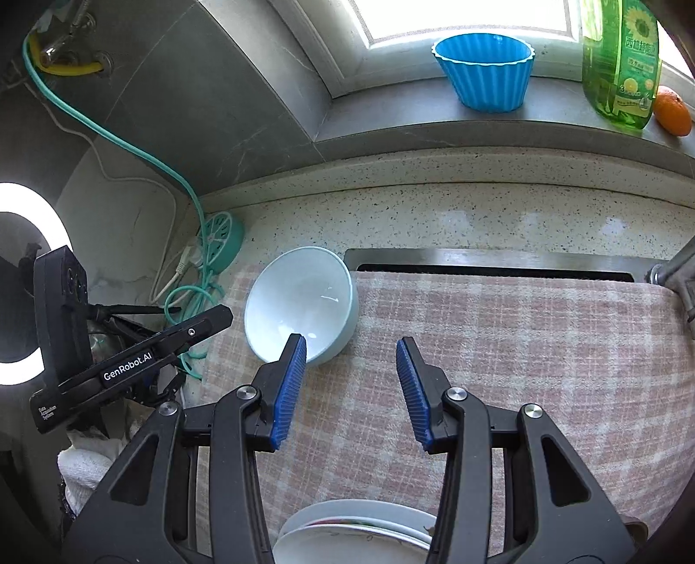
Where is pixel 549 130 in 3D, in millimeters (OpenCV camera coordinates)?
(212, -152, 193)

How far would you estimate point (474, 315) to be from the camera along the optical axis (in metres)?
0.211

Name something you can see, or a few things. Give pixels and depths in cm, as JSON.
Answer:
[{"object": "checked cloth", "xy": [499, 346], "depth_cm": 19.1}]

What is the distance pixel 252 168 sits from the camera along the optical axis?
1.253ft

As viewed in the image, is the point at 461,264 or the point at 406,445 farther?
the point at 461,264

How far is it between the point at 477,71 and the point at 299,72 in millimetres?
220

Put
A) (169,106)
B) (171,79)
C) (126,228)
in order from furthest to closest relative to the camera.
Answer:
1. (126,228)
2. (169,106)
3. (171,79)

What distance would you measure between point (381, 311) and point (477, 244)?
12.8cm

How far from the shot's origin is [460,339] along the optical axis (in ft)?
0.682

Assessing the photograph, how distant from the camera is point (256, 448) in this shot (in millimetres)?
63

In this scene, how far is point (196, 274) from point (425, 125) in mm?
430

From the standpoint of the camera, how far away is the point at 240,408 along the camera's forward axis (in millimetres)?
69

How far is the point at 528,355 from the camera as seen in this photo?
0.175m

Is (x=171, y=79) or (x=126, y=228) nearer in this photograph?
(x=171, y=79)

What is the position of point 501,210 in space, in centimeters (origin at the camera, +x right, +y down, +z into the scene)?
(17.4, -7.4, 26.5)

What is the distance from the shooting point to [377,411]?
0.690 feet

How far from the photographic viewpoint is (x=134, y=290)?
1.297ft

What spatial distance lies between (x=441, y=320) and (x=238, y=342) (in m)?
0.236
